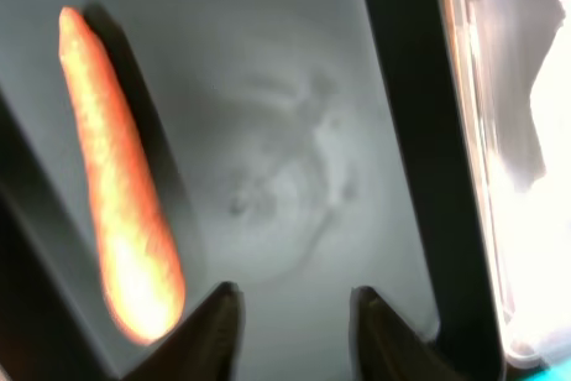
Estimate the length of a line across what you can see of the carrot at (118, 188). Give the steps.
True span ≈ 13.2 cm
Edges: (71, 8), (157, 337)
Apparent span = sqrt((157 - 71)^2 + (337 - 8)^2) = 340 px
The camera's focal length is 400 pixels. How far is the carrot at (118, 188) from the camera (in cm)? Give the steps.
Depth = focal length * true span / apparent span = 400 * 13.2 / 340 = 15.5 cm
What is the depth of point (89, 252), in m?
0.171
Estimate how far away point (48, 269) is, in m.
0.168
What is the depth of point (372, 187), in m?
0.197
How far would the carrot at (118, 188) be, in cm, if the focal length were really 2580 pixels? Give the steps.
Depth = focal length * true span / apparent span = 2580 * 13.2 / 340 = 100.2 cm
